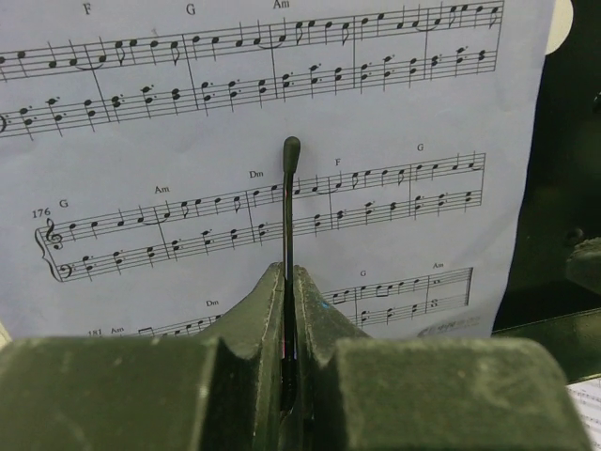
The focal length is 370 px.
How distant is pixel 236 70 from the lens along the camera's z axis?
13.3cm

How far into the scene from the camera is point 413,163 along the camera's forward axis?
0.15 metres

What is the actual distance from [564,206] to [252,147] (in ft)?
0.52

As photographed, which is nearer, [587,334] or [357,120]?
[357,120]

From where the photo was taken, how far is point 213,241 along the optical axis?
0.15m

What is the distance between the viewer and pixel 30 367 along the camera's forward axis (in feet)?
0.10

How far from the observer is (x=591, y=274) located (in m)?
0.15

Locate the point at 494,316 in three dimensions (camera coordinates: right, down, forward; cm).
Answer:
(10.9, 4.7, 19.8)

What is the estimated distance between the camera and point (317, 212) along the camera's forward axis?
0.481ft

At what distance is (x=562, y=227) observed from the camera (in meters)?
0.19

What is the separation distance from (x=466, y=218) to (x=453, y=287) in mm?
35

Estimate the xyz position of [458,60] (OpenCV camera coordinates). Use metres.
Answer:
(0.066, -0.067, 0.145)

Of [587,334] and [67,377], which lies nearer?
[67,377]

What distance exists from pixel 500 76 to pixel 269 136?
0.10m

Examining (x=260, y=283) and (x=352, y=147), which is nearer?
(x=260, y=283)

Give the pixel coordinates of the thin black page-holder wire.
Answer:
(289,197)

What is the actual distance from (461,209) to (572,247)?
3.16 inches

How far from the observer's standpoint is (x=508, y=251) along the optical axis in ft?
0.61
